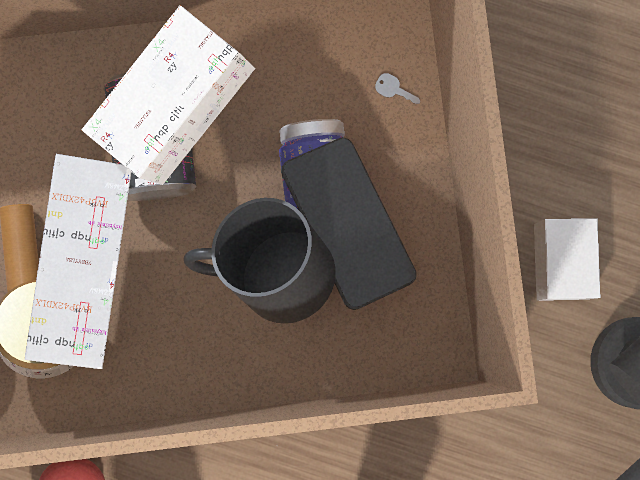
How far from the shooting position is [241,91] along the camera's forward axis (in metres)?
1.134

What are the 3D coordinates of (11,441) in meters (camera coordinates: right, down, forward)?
(-0.272, 0.178, 1.038)

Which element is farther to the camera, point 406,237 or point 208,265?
point 406,237

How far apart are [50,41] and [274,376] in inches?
15.25

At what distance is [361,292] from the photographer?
1.040m

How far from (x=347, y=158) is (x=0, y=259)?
34.5 centimetres

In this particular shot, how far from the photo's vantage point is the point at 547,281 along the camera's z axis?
1078 millimetres

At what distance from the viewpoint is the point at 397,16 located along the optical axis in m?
1.143

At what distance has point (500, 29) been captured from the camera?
1.148 meters

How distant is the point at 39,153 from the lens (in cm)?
112.4

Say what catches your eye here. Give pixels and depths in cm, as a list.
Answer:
- key (393, 88): 113.4 cm

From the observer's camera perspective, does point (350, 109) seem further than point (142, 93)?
Yes

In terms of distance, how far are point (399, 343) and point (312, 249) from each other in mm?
202

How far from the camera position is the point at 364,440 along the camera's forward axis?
1113mm

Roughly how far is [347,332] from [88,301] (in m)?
0.276

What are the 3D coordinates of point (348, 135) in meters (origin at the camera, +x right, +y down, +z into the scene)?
(0.027, -0.101, 1.133)

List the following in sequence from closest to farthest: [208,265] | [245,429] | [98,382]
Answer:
[245,429] < [208,265] < [98,382]

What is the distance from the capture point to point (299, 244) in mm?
1041
